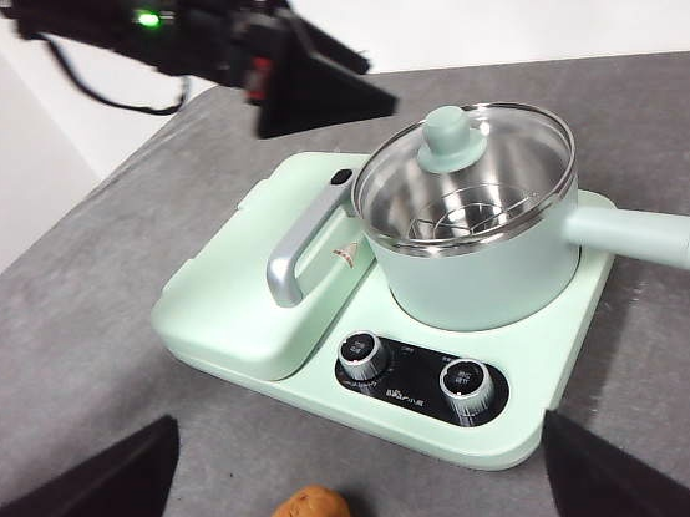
Would a gripper entering from the right border of the photo reach the steamer sooner than one entering from the left border? yes
In the unaltered camera image, is the steamer to the left or right of the gripper? right
